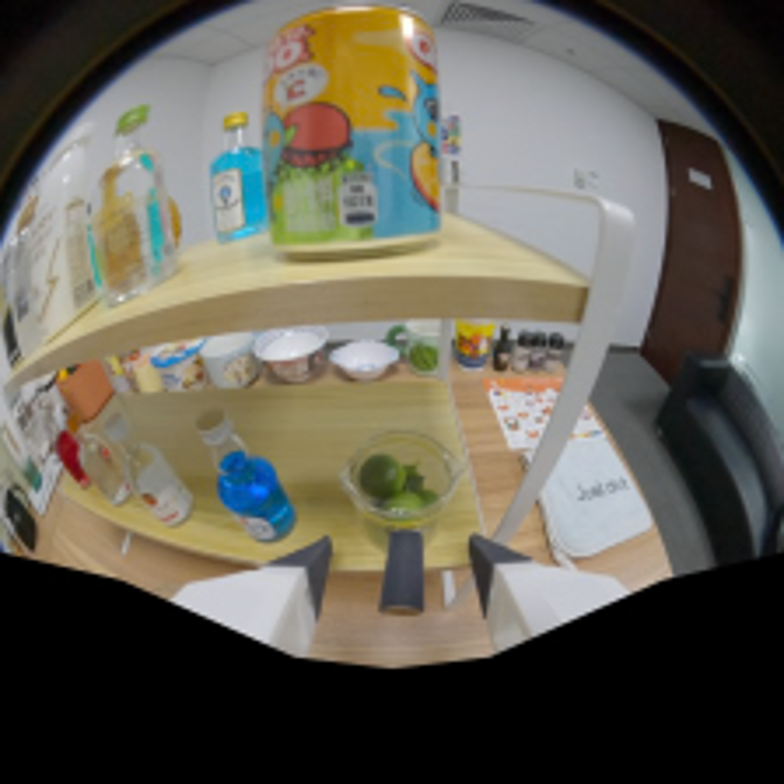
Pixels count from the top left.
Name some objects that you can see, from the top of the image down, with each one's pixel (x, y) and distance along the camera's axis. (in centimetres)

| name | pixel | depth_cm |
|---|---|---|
| clear glass bottle | [236, 176] | 12.9 |
| yellow container | [474, 337] | 55.2 |
| glass pot with handle | [418, 341] | 55.4 |
| white bowl | [295, 355] | 57.0 |
| small dark spice bottle | [502, 355] | 58.8 |
| white bowl | [365, 358] | 62.3 |
| clear glass bottle | [519, 358] | 59.1 |
| clear glass bottle | [145, 470] | 14.8 |
| clear glass bottle | [250, 488] | 14.9 |
| white cloth bag | [589, 502] | 33.3 |

